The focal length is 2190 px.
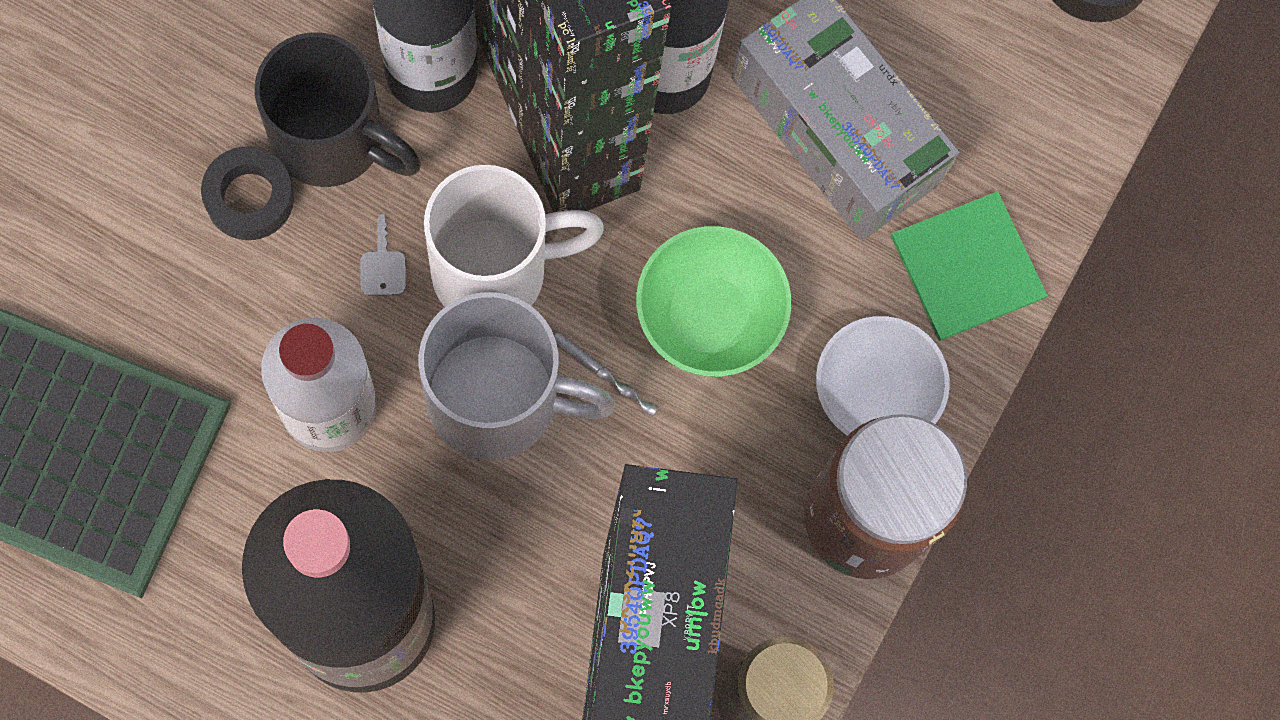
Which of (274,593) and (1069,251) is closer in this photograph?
(274,593)

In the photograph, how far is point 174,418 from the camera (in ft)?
4.379

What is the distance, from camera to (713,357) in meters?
1.372

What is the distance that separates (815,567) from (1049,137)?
324mm

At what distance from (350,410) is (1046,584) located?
0.949 metres

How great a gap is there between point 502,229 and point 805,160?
0.198 m

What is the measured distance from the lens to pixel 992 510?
2.043 meters

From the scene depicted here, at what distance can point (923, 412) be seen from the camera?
1.366 metres

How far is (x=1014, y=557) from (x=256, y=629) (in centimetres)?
91.6

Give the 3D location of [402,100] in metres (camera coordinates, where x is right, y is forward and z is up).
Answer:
(-0.152, 1.402, 0.166)

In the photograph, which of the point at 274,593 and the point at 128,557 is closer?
the point at 274,593

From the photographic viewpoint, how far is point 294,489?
1.108 meters

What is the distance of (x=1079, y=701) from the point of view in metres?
2.005

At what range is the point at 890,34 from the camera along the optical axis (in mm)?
1436

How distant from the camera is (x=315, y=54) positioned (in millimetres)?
1356

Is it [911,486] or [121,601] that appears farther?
[121,601]

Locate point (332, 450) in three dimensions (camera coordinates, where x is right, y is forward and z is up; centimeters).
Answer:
(-18.9, 134.8, -5.6)

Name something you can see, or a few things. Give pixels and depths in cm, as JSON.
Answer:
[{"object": "bottle", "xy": [340, 584], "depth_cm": 105.4}, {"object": "key", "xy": [383, 267], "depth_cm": 137.8}]
